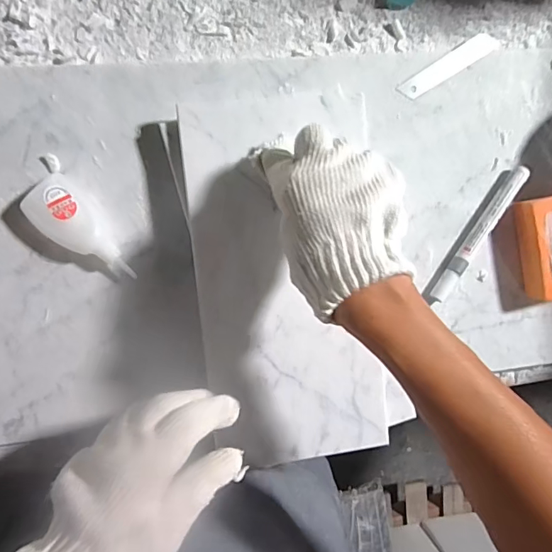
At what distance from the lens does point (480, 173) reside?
42.8cm

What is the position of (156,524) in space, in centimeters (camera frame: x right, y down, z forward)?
(-6.9, 14.4, 26.3)

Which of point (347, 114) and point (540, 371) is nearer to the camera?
point (347, 114)

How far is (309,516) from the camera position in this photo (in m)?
0.411

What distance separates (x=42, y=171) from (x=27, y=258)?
0.071 m

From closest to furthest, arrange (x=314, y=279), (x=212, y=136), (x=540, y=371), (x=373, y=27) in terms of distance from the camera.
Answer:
(x=314, y=279) → (x=212, y=136) → (x=373, y=27) → (x=540, y=371)

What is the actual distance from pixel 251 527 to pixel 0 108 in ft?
1.268

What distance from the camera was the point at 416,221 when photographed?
1.397 feet

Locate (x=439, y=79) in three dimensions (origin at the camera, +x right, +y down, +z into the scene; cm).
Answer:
(15.0, -18.0, 41.7)

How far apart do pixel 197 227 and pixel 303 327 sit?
0.120 metres

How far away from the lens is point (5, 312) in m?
0.375

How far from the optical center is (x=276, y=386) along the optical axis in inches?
15.12

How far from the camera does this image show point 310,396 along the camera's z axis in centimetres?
38.8

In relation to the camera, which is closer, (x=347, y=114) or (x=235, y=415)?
(x=235, y=415)

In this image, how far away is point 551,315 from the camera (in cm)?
45.3

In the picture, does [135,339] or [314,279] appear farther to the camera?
[135,339]

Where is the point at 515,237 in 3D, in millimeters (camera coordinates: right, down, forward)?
(229, -37, 434)

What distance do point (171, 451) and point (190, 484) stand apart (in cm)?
2.5

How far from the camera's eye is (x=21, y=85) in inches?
14.21

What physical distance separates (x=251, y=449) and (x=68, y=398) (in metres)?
0.163

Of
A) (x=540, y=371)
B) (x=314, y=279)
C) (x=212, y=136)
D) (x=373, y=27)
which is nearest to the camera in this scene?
(x=314, y=279)

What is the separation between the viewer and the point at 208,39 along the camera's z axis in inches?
15.31

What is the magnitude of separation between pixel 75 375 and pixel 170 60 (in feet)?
0.918
